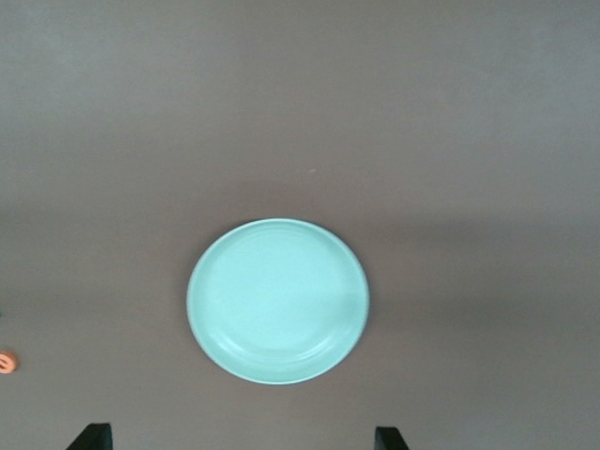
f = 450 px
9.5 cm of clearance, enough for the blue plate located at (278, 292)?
no
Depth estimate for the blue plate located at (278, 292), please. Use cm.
Roughly 51 cm from the viewpoint.
